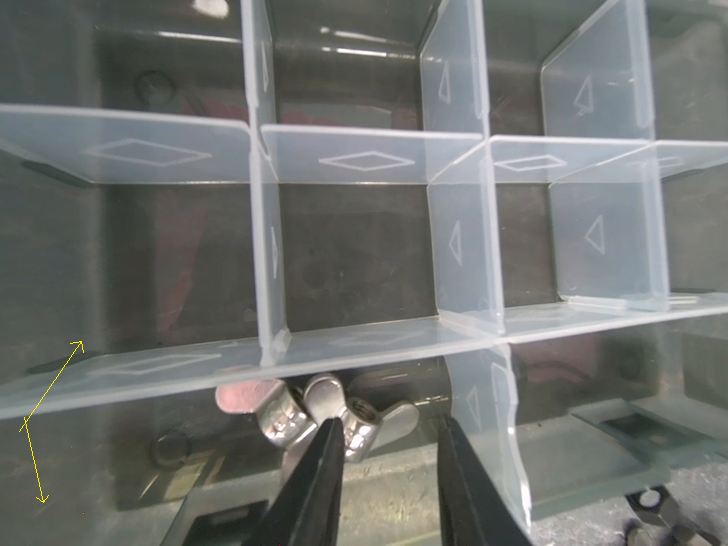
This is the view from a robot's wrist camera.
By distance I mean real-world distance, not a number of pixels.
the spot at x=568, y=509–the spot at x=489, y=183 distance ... 5 in.
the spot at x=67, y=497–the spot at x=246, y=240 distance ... 4 in.
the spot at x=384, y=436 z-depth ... 6 in.
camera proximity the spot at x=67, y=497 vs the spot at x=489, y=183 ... The spot at x=489, y=183.
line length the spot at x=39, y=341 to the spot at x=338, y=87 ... 6 in.
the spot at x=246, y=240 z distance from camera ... 5 in.
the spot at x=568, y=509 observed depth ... 4 in.
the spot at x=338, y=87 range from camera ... 6 in.
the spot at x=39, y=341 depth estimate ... 5 in.
